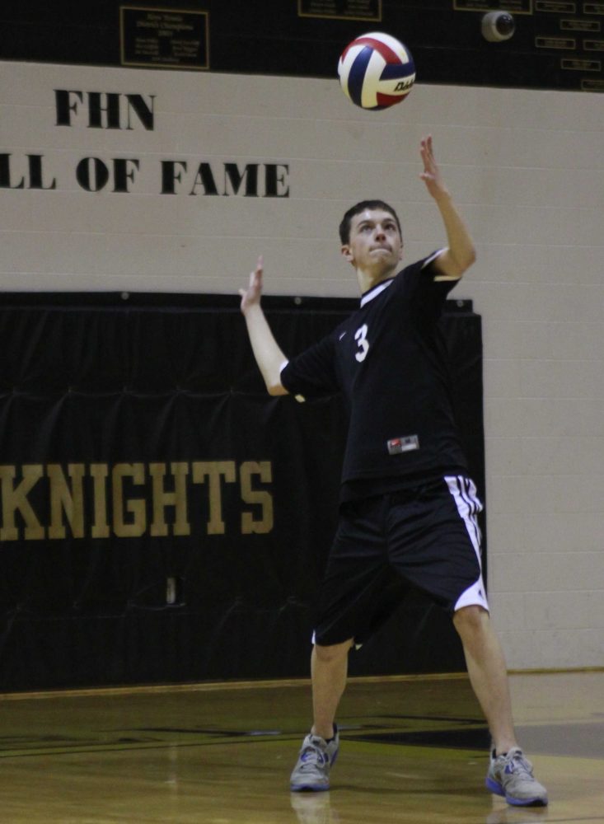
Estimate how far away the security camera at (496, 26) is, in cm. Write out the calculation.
Edges: (480, 27), (515, 27)
Actual size ≈ 22.9 cm
Apparent size = 515 - 480 = 35 px
Focal length ≈ 2820 px
Distance = focal length × actual size / apparent size = 2820 × 22.9 / 35 = 1845.1 cm
